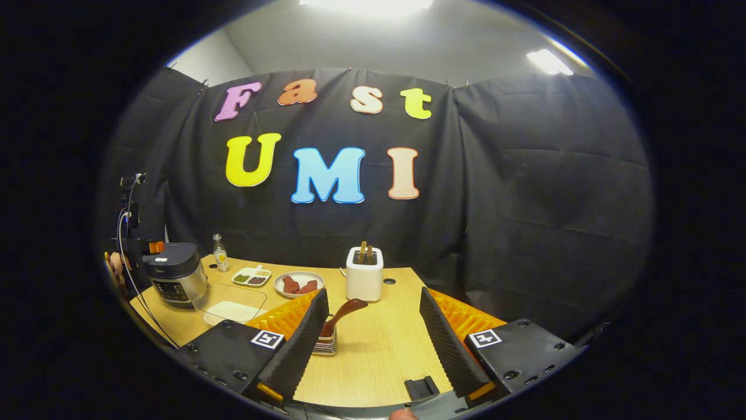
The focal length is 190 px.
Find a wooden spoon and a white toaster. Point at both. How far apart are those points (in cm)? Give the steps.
Wooden spoon: at (353, 304), depth ≈ 31.0 cm
White toaster: at (363, 273), depth ≈ 58.0 cm
Offset in the image plane ≈ 2.8 cm
Depth offset = 58.0 - 31.0 = 27.0 cm
Straight-line distance = sqrt(offset in the image plane^2 + depth offset^2) = sqrt(2.8^2 + 27.0^2) = 27.1 cm
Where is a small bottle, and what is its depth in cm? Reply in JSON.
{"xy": [218, 249], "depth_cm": 60.3}
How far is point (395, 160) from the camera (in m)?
0.950
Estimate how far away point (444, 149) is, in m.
0.982
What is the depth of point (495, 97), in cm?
72.6
